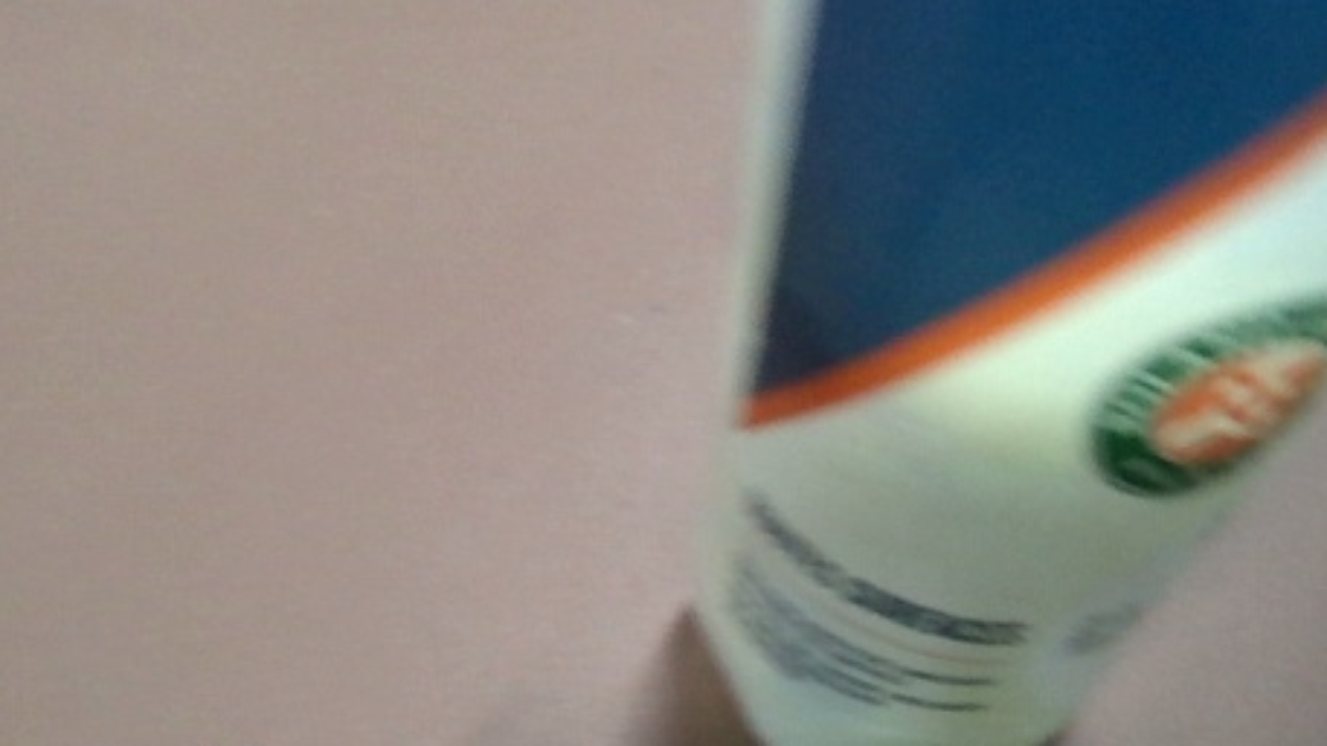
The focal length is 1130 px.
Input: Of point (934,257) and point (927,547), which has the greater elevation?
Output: It's point (934,257).
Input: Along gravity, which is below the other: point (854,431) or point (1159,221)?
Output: It's point (854,431).
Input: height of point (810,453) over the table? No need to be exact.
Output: Its height is 8 cm.
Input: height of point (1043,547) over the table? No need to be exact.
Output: Its height is 8 cm.
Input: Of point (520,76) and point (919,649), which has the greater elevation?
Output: Point (919,649) is higher.
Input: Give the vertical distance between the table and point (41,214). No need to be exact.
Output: It's 0 cm up.
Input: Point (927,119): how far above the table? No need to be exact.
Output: It's 13 cm up.
